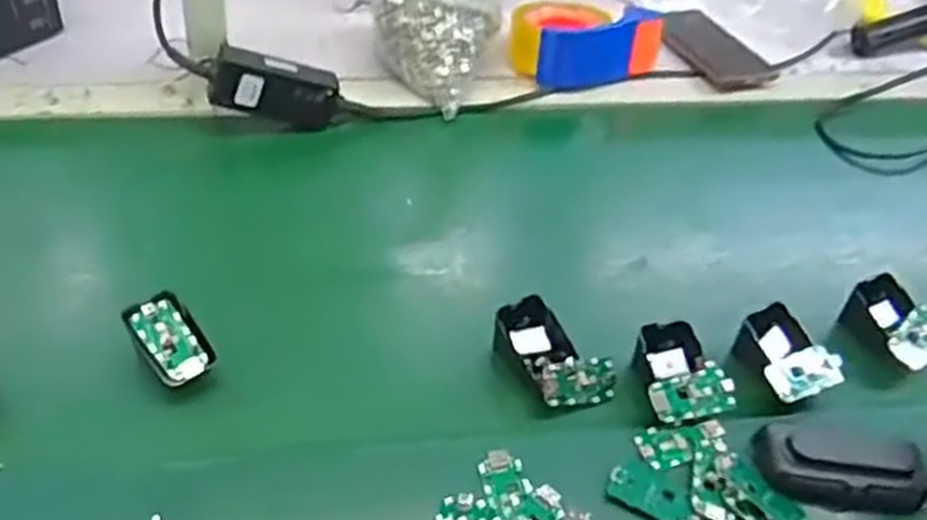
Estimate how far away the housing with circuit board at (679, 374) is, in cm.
61.6
